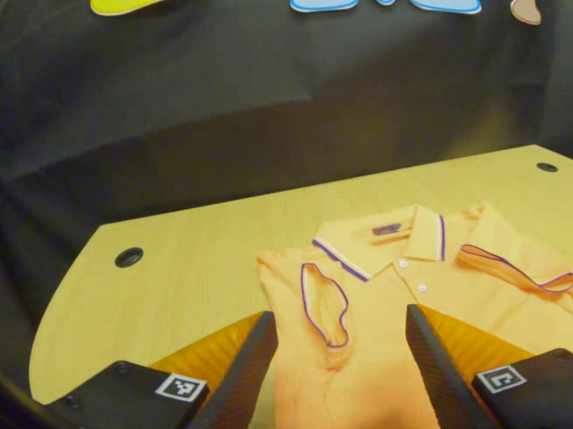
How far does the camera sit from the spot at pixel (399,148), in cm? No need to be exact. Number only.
53
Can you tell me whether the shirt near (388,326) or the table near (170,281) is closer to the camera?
shirt
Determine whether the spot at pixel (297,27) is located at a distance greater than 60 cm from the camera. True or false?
false
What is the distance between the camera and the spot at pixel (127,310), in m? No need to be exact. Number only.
0.30
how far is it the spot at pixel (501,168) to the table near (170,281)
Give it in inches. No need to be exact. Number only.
27
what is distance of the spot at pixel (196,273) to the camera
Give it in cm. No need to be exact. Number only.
36
